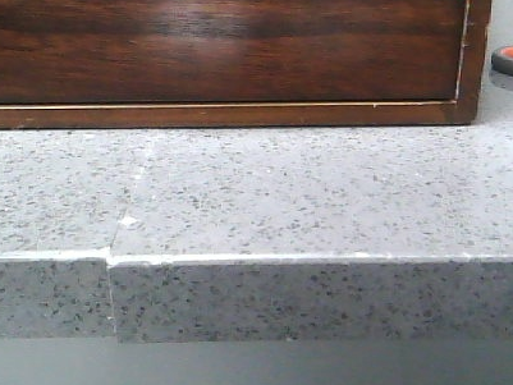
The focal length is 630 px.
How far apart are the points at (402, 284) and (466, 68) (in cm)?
14.2
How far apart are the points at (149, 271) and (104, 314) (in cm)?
3.0
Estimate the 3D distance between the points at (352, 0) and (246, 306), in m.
0.17
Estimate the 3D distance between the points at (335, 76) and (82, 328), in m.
0.18
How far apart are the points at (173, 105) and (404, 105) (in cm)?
12.6
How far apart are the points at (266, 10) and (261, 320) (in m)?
0.16
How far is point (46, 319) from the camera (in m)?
0.25
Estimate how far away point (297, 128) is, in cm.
34.7
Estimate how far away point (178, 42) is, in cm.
33.1
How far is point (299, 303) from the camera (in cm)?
24.5
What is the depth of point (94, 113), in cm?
34.4
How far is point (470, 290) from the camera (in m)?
0.24
